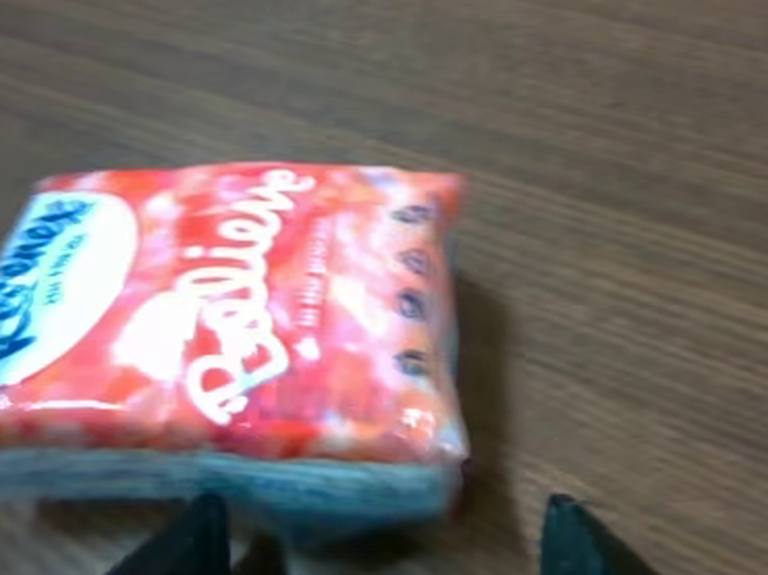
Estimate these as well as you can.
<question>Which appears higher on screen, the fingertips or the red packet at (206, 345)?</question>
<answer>the red packet at (206, 345)</answer>
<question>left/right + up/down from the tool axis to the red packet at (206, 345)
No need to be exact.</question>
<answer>1 in left, 1 in up</answer>
